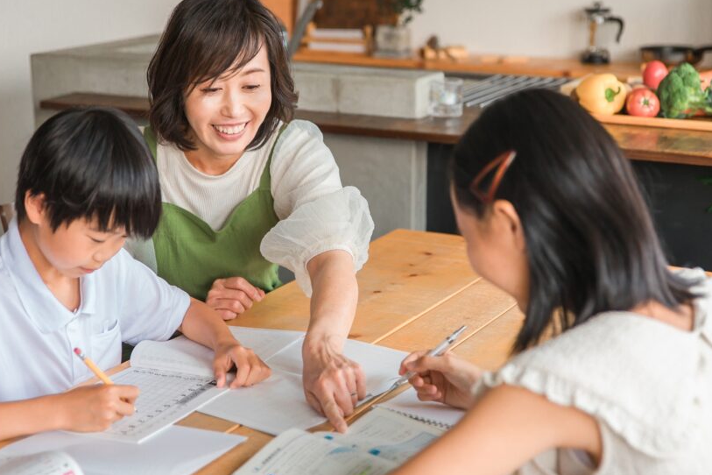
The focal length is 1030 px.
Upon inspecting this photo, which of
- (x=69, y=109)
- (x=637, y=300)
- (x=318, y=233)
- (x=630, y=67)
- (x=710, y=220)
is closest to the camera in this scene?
(x=637, y=300)

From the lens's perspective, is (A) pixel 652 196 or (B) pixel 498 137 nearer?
(B) pixel 498 137

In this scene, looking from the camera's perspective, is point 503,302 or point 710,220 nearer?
point 503,302

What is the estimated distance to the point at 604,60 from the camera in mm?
4541

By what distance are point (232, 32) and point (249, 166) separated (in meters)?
0.30

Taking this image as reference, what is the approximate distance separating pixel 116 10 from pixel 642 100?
2429mm

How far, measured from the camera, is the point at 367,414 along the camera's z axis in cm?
137

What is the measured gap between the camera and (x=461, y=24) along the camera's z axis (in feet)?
16.0

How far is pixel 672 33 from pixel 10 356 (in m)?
3.71

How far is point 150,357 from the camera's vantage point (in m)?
1.57

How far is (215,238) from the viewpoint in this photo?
198 cm

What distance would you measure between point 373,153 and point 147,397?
1.72m

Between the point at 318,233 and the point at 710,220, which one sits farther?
the point at 710,220

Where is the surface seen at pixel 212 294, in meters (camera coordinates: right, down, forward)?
(-0.25, 0.10, 1.82)

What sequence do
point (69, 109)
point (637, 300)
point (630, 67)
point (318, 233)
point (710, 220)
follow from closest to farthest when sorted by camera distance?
point (637, 300) → point (69, 109) → point (318, 233) → point (710, 220) → point (630, 67)

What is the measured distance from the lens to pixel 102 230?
1384mm

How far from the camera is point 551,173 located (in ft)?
3.33

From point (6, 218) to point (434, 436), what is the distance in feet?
3.99

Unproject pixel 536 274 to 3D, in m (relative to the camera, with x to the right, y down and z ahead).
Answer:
(0.18, 0.04, 1.05)

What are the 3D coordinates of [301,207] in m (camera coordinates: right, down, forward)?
(-0.10, -0.05, 1.82)

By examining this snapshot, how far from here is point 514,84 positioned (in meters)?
3.92

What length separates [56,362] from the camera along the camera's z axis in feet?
4.97

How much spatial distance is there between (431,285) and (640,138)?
3.69 feet
